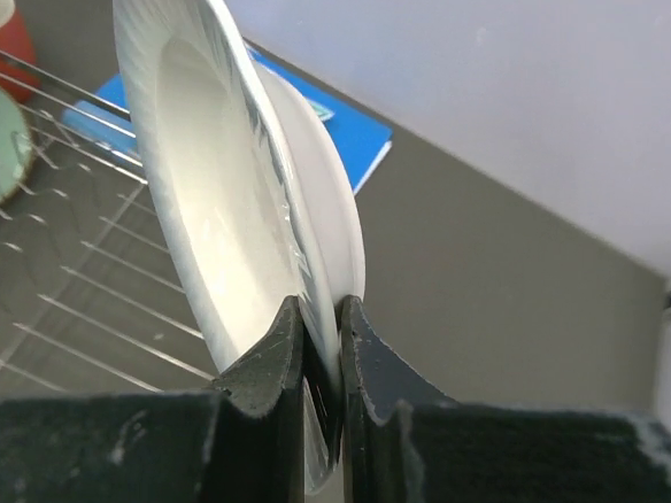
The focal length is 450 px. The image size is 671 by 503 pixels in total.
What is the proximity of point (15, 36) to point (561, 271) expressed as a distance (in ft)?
2.178

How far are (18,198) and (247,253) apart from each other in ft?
1.193

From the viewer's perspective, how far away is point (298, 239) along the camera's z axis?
0.113 metres

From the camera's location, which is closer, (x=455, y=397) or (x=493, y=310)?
(x=455, y=397)

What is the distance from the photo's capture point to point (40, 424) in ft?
0.110

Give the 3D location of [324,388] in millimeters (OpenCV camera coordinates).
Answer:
(-3, 35, 114)

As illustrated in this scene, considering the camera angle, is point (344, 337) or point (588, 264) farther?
point (588, 264)

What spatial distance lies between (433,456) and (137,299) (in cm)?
45.6

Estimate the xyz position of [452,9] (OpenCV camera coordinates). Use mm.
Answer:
(123, -256, 469)

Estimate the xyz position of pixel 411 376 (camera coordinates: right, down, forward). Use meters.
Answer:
(0.015, 0.024, 0.085)

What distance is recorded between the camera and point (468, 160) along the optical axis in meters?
0.612

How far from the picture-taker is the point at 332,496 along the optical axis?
404mm

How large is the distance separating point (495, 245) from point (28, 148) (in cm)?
52.6

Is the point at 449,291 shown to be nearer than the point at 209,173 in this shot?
No

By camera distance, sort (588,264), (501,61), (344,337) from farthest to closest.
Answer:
(588,264), (501,61), (344,337)

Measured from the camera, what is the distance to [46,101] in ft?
1.683

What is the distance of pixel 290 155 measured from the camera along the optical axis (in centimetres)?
11.1

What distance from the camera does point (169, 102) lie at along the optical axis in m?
0.211

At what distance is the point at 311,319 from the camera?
4.63 inches

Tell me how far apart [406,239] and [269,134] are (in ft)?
1.441

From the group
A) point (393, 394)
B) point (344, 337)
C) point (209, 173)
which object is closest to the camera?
point (393, 394)

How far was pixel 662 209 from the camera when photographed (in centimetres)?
53.1

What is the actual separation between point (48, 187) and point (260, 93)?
1.499 ft
